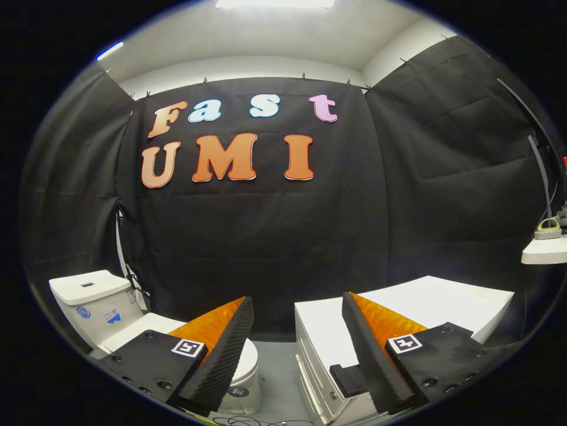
Question: Compute the depth of the white cabinet @ 417,307 in camera coordinates. In millimetres, please. A rough figure will do. Just the number.
Answer: 334

Question: Compute the depth of point 284,300 in camera coordinates. In millimetres, please. A rough figure will do. Just the number.
Answer: 1054

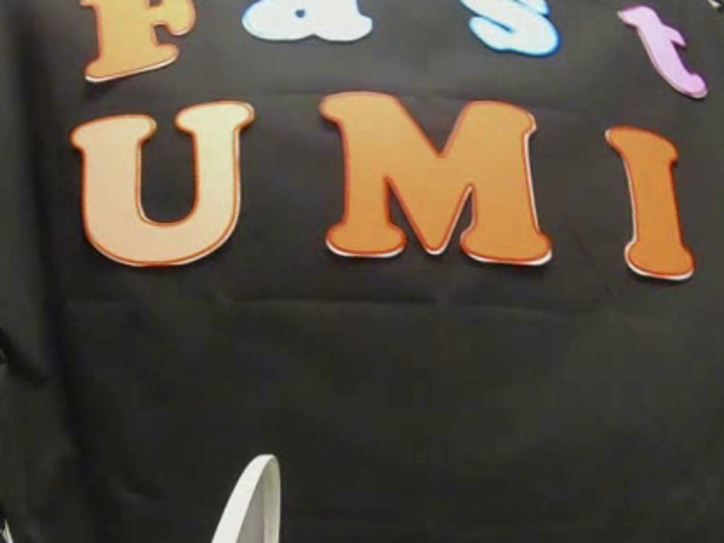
Question: Compute the depth of point 221,134 in camera coordinates. In millimetres, please. A rough figure will do. Just the number.
Answer: 967

Question: Compute the depth of point 437,535 in camera coordinates. In millimetres, please. A rough figure will do. Just the number.
Answer: 884

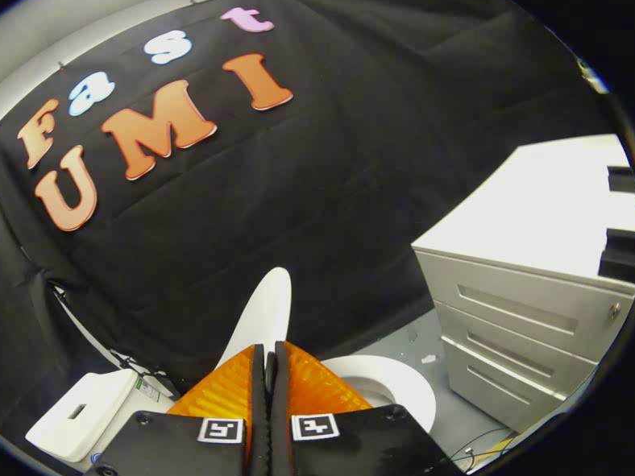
Question: Compute the depth of the grey floor @ 413,339 in camera coordinates. In millimetres, please. A rough figure will do. Just the number.
Answer: 1080

Question: Compute the depth of the black cloth wall @ 349,181 in camera coordinates. In millimetres, please. A rough figure will do. Just the number.
Answer: 953

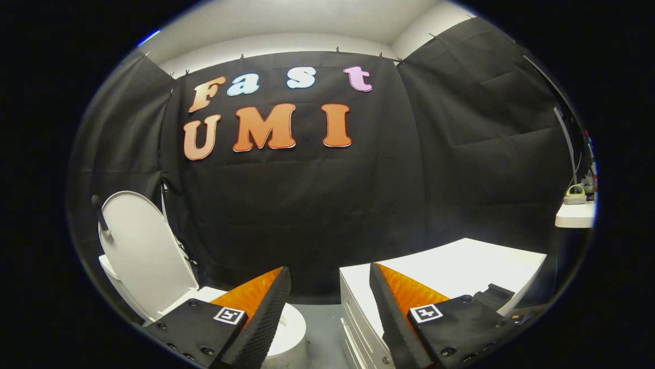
Question: Compute the depth of point 428,246 in camera coordinates. In millimetres, please. A rough figure will do. Just the number.
Answer: 1034

Question: Compute the depth of point 278,236 in camera coordinates. In millimetres, please. A rough figure will do. Just the number.
Answer: 1015

